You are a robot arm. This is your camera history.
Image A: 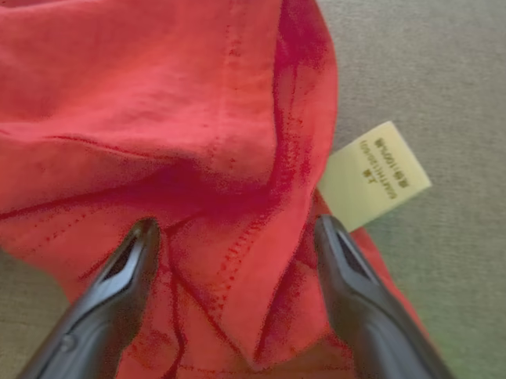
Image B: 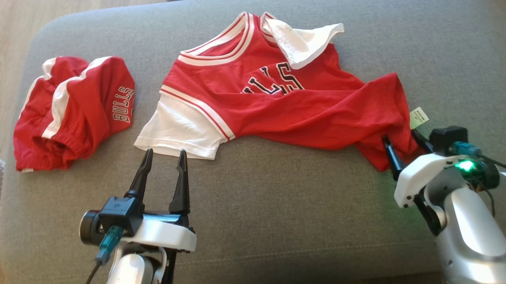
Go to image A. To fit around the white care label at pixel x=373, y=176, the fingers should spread 0.030 m.
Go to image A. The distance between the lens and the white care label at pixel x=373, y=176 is 0.123 m.
